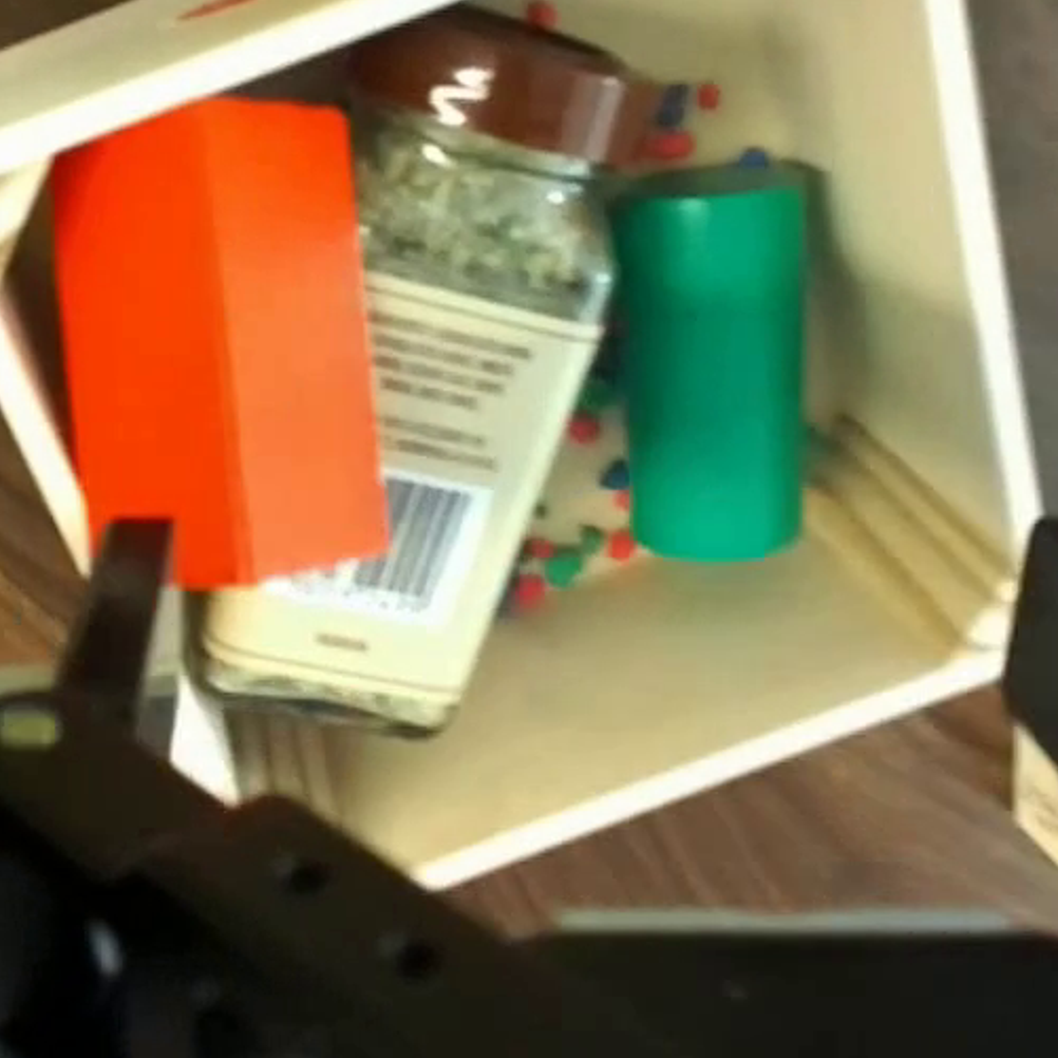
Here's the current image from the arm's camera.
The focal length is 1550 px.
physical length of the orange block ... 6 cm
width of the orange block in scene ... 4 cm
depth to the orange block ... 19 cm
